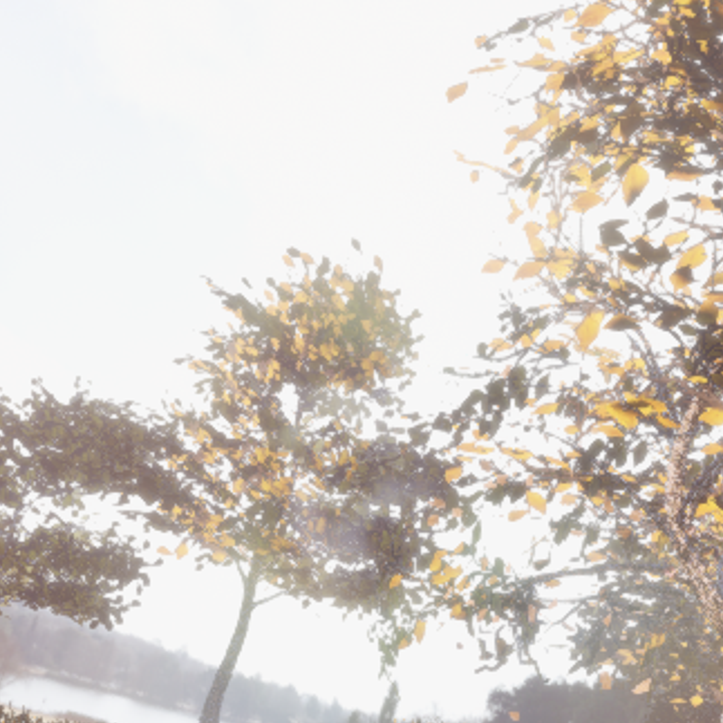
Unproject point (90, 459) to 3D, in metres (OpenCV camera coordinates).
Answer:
(-16.13, 6.12, 41.48)

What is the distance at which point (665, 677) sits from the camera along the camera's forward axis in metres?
55.7

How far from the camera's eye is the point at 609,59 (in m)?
19.7

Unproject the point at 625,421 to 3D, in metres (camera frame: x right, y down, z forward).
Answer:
(7.18, 1.83, 19.81)

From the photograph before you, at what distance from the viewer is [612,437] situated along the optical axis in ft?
68.5

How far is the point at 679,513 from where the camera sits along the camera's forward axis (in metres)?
26.1

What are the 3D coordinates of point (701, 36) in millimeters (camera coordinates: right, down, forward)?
(7786, -7233, 18074)

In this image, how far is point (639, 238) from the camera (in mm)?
21655

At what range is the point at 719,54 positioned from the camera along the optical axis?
1970 cm

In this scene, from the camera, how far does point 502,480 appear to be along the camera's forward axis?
1825 centimetres

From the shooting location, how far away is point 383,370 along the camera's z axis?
45998 millimetres
